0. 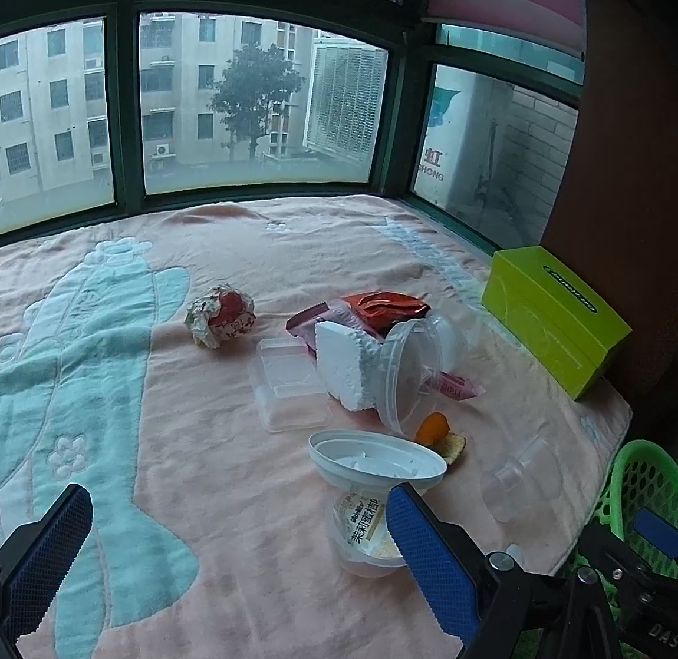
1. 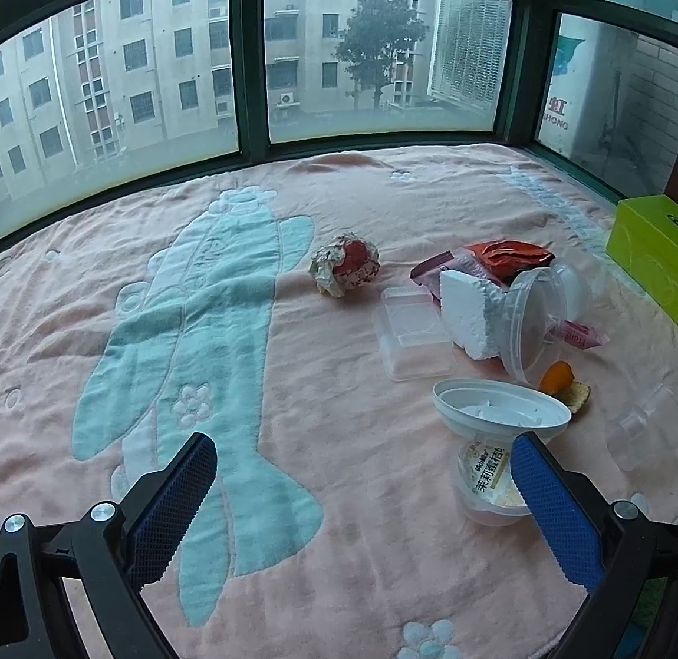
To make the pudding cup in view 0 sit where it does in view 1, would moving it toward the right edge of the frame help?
Yes.
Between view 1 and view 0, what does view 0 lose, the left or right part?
Left.
